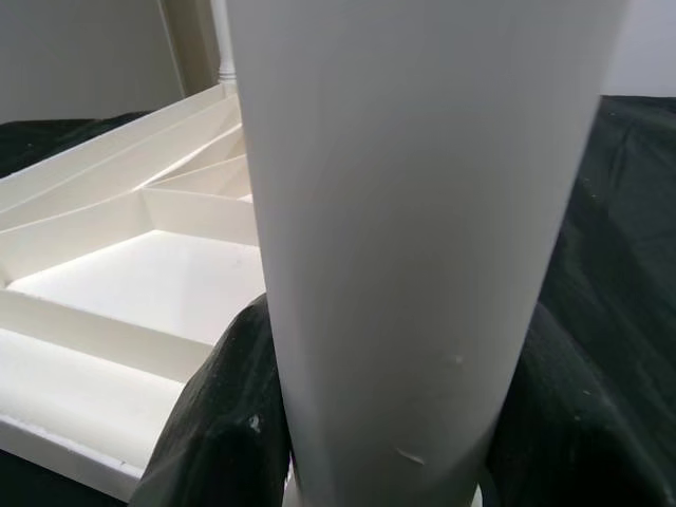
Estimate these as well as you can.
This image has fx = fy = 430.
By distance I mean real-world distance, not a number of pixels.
- the spot at (470, 448) distance from the spot at (321, 339): 3 cm
- Distance (the spot at (512, 429), the spot at (217, 355)): 4 cm
- distance between the spot at (246, 313) and the spot at (283, 490): 3 cm
- the spot at (283, 490) distance from lens: 6 cm
